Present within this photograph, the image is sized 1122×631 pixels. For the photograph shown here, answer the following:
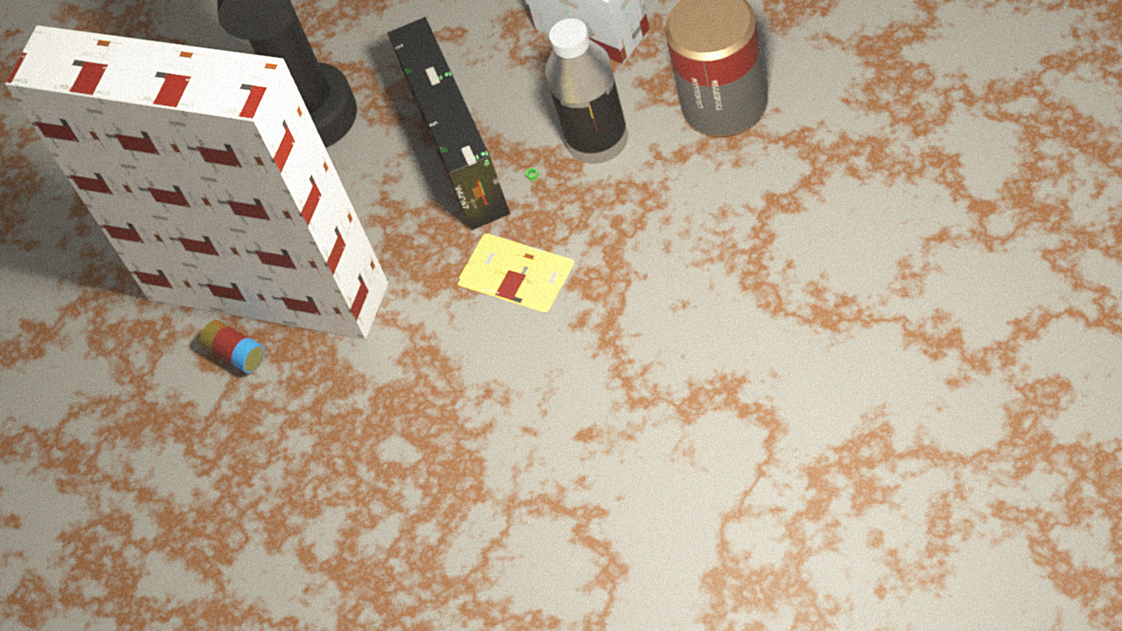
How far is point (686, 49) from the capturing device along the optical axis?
161.4cm

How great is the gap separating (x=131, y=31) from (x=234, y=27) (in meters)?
0.295

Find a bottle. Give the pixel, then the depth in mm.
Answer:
[585, 95], 1630 mm

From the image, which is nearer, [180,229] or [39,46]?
[39,46]

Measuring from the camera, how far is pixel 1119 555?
1439 millimetres

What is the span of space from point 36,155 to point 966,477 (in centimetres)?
89.1

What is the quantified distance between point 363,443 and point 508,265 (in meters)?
0.194

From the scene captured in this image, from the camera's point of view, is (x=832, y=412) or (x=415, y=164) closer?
(x=832, y=412)

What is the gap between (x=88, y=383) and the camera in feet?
5.527

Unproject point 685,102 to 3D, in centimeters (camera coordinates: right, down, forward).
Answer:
(10.5, -17.8, 168.0)

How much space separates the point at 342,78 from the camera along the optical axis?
176.6 cm

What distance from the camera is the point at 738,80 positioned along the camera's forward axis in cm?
163.8

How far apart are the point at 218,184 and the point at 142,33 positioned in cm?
44.0

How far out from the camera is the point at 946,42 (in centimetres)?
170.9

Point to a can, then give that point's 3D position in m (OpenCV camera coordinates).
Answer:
[717, 65], at (0.126, -0.202, 1.615)

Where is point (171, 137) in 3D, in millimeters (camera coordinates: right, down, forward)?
(-284, -130, 1463)

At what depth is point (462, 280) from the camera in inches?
65.73

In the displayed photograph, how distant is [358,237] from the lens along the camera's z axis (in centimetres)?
161.0

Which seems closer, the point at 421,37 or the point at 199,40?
the point at 421,37
